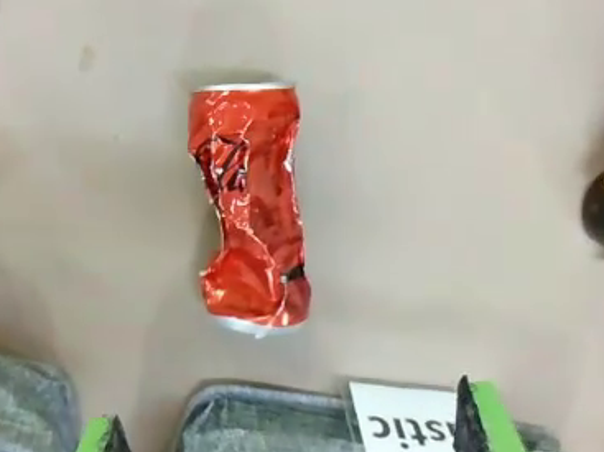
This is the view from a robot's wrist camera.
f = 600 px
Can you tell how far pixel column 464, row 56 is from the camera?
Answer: 32.7 cm.
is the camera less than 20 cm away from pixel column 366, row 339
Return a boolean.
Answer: False
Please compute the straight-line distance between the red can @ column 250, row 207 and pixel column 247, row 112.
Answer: 4.4 cm.
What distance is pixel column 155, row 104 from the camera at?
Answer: 29.6 cm.
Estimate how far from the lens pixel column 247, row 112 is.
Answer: 26.1 cm.
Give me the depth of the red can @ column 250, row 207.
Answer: 27.5 cm.
